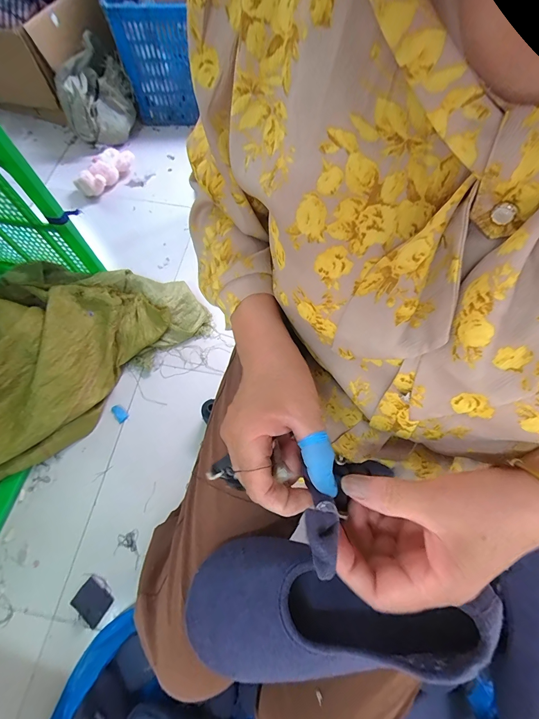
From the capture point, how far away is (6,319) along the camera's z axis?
76.4 cm

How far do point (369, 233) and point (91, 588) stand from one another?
902 millimetres

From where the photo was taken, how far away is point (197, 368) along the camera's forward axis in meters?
0.90

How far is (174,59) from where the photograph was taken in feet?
3.75

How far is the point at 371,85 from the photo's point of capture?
6.19 inches

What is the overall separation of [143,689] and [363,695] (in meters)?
0.60

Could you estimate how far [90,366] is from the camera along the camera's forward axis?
832 mm

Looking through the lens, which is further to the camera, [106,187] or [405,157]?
[106,187]

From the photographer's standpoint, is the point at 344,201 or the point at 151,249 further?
the point at 151,249

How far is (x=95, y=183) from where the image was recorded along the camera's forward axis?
112.8cm

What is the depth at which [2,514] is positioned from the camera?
0.76 m

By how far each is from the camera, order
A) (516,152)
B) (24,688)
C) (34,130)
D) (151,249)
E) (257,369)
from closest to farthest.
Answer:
1. (516,152)
2. (257,369)
3. (24,688)
4. (151,249)
5. (34,130)

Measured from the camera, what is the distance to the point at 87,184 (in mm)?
1115

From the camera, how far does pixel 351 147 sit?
16.9 centimetres

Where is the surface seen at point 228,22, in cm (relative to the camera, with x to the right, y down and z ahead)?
(-2.5, -20.2, 18.8)

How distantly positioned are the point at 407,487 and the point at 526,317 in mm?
118

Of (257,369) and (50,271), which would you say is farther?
(50,271)

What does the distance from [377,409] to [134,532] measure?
0.75m

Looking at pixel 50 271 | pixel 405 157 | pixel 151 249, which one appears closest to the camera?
pixel 405 157

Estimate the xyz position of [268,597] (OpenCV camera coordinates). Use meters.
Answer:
(-0.001, 0.195, 0.257)

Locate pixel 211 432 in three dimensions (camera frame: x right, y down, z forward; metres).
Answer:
(-0.069, 0.087, 0.374)

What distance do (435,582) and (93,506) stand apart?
820mm

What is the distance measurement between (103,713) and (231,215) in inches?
32.74
